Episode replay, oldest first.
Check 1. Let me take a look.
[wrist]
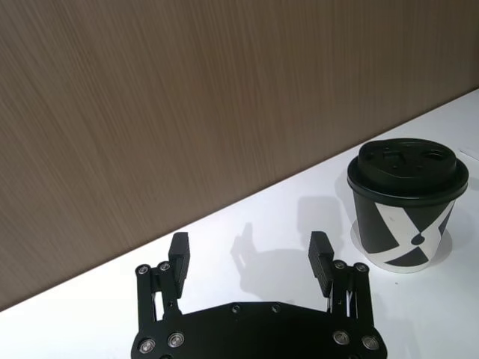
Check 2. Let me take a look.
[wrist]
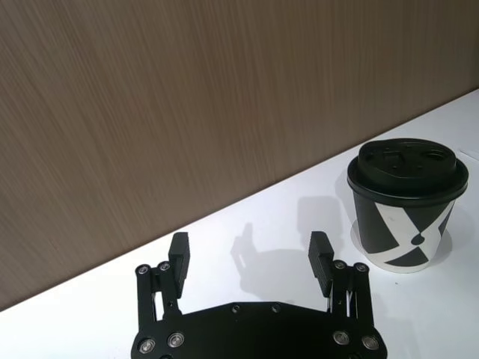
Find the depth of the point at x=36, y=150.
That's 29.4 centimetres.
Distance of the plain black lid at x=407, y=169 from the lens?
Close to 22.4 centimetres.
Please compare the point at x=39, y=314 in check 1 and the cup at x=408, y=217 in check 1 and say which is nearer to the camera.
Pretty sure it's the cup at x=408, y=217 in check 1.
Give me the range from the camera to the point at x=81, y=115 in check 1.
The camera is 30.1 centimetres from the point at x=81, y=115 in check 1.
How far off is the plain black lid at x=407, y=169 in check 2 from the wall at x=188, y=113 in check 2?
Around 24.0 centimetres, point to point.
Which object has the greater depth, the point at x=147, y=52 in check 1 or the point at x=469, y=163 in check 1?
The point at x=469, y=163 in check 1 is deeper.
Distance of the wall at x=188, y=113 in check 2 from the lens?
35.2 centimetres, roughly.
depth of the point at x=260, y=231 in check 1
Estimated at 35.8 centimetres.
